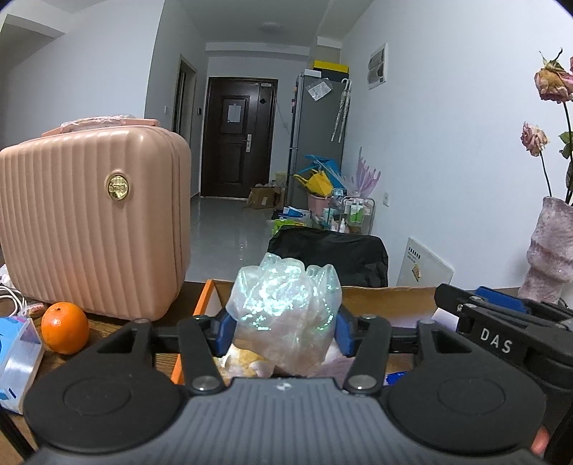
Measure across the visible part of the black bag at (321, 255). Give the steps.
True size ≈ 49.0 cm
Edges: (268, 248), (388, 264)
Size in pixels = √((388 − 268)² + (264 − 248)²) = 121 px
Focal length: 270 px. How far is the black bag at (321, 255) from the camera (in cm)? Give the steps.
Depth = focal length × true size / size in pixels = 270 × 49.0 / 121 = 109.3 cm
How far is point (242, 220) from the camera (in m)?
3.436
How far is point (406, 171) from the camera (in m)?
1.401
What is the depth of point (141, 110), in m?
1.987
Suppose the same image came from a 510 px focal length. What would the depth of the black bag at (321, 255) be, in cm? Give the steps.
Depth = focal length × true size / size in pixels = 510 × 49.0 / 121 = 206.5 cm
